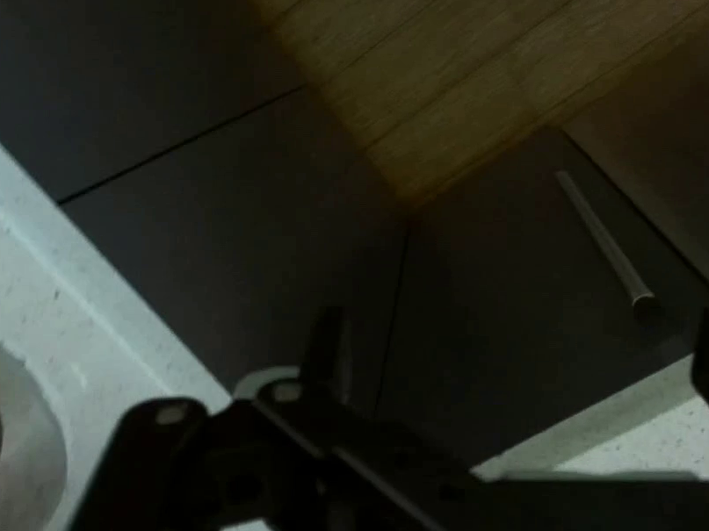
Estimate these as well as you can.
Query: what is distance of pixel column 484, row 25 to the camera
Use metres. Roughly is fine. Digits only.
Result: 1.08
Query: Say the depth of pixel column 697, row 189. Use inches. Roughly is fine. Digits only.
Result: 21
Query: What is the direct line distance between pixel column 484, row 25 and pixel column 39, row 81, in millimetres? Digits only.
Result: 838
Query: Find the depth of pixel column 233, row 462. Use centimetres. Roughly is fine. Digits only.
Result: 11
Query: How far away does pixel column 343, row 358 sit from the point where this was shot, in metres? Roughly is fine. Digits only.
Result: 0.14
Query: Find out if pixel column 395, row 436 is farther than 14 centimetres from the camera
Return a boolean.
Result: false
